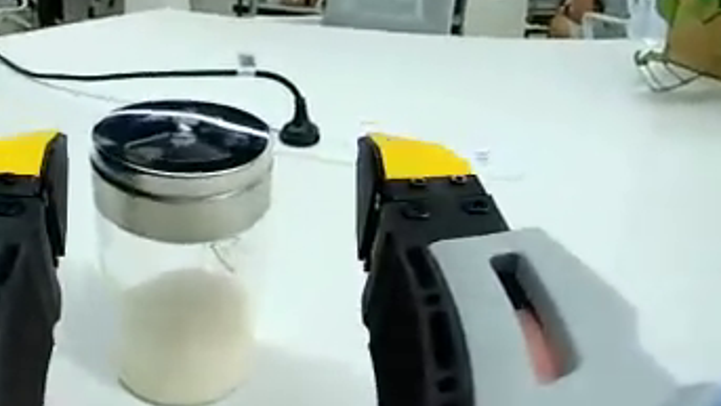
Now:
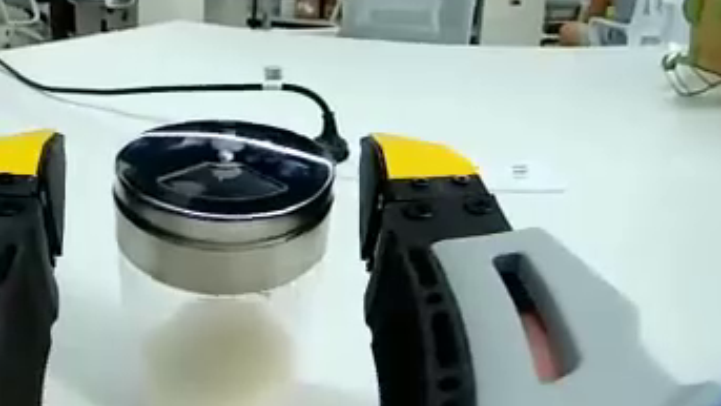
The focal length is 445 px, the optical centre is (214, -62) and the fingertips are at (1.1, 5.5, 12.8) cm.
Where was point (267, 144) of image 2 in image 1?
[218, 121]
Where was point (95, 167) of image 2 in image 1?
[77, 144]
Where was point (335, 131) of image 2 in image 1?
[305, 116]
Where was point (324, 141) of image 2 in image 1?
[292, 125]
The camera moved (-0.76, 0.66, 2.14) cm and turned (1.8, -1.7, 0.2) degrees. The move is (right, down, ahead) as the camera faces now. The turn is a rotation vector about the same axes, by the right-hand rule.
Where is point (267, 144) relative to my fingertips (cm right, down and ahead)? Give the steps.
Same point in image 1: (218, 121)
Lens distortion: too large to triangulate
Depth ≈ 10.6 cm
Right of the camera ≈ 1.4 cm
Down from the camera ≈ 5.4 cm
From the fingertips = (right, down, depth) - fingertips = (1.4, 5.4, 10.6) - (1.1, 5.5, 12.8) = (0.3, -0.1, -2.2) cm
Between the fingers? yes
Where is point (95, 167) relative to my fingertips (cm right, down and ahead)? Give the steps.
Same point in image 1: (77, 144)
Lens distortion: too large to triangulate
Depth ≈ 30.5 cm
Right of the camera ≈ -9.2 cm
Down from the camera ≈ 17.8 cm
From the fingertips = (right, down, depth) - fingertips = (-9.2, 17.8, 30.5) - (1.1, 5.5, 12.8) = (-10.3, 12.3, 17.7) cm
Between the fingers? no
